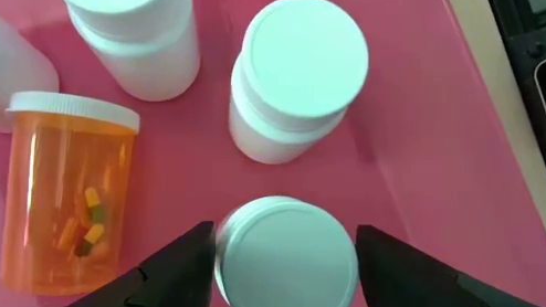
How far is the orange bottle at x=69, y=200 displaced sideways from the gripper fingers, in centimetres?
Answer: Left by 7.7 centimetres.
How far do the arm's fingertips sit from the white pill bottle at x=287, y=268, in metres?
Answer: 0.018 metres.
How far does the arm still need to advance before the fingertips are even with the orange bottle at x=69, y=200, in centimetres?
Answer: 1.9 centimetres.
